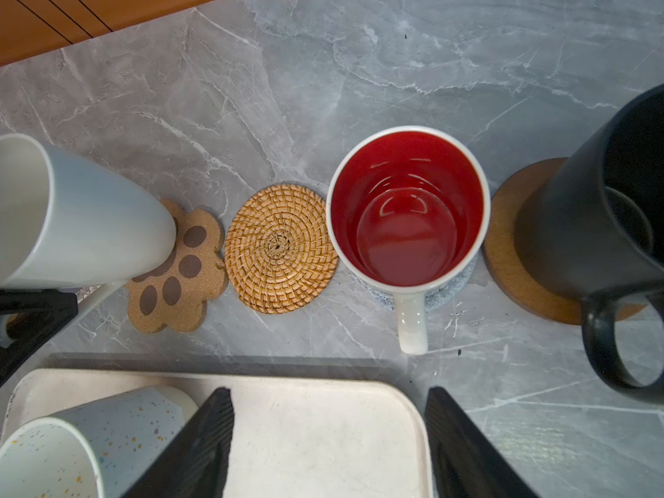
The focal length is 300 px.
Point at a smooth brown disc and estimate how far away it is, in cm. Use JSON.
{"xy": [511, 261], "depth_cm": 20.6}
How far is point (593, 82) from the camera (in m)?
0.229
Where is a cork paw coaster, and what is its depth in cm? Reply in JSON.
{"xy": [178, 275], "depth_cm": 27.4}
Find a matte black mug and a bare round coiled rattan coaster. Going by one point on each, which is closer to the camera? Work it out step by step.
Matte black mug: pixel (652, 197), depth ≈ 17.7 cm
Bare round coiled rattan coaster: pixel (281, 248), depth ≈ 25.7 cm
Depths: 17.7 < 25.7
Answer: matte black mug
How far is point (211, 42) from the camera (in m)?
0.338
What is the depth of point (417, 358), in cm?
21.7
